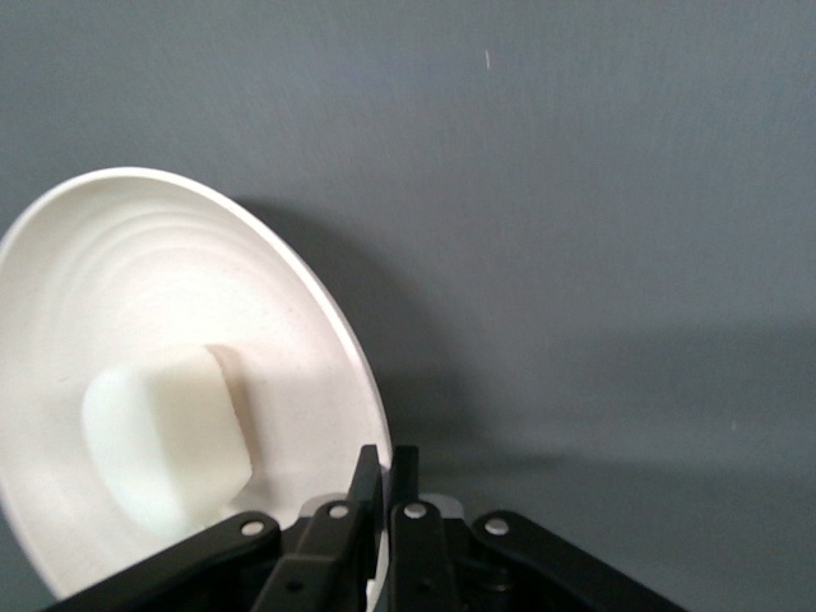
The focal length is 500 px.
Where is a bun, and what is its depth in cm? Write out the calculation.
Position in the image: (167, 435)
Edge pixels: (97, 469), (239, 422)
Span in pixels = sqrt((239 - 97)^2 + (469 - 422)^2) = 150 px
True span ≈ 5.0 cm
Depth = focal length * true span / span in pixels = 500 * 5.0 / 150 = 16.7 cm
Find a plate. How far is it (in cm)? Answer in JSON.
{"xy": [180, 282], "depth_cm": 17.4}
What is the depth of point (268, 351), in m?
0.173
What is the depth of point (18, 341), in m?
0.176
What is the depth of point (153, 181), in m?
0.160
